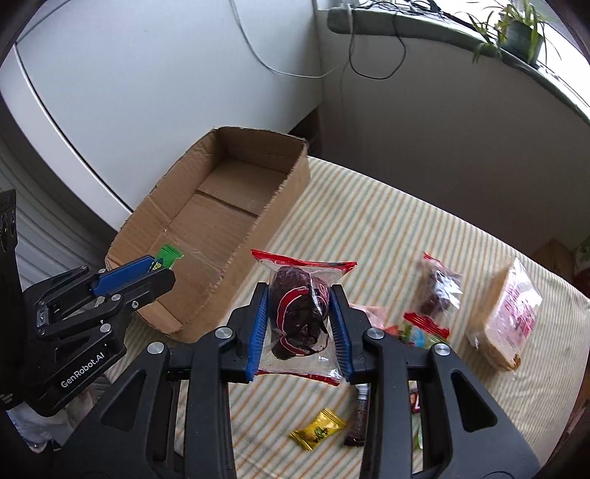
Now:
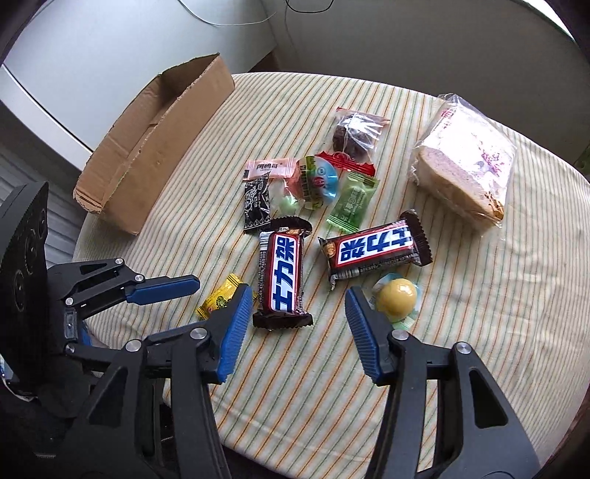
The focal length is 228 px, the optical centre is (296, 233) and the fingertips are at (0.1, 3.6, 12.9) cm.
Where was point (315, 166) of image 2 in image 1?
[411, 332]
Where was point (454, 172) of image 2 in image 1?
[500, 342]
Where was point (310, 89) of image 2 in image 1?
[395, 215]
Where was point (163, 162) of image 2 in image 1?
[239, 278]
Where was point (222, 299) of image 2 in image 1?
[319, 429]
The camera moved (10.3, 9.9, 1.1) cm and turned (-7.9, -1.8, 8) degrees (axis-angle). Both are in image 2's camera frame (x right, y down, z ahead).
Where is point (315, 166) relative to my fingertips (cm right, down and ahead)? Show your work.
Match in image 1: (411, 332)
Lens distortion: too large to triangulate
Estimated depth ~ 16.5 cm
Right of the camera ~ 1.5 cm
Down from the camera ~ -5.0 cm
From the fingertips = (right, down, depth) - fingertips = (1.5, -5.0, 16.5) - (0.1, 3.6, 12.9) = (1.4, -8.6, 3.6) cm
Between the fingers? no
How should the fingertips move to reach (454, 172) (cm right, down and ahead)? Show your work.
Match in image 1: (500, 342)
Lens distortion: too large to triangulate
Estimated depth ~ 12.3 cm
Right of the camera ~ 10.7 cm
Down from the camera ~ -4.1 cm
From the fingertips = (right, down, depth) - fingertips = (10.7, -4.1, 12.3) - (0.1, 3.6, 12.9) = (10.6, -7.7, -0.6) cm
Between the fingers? no
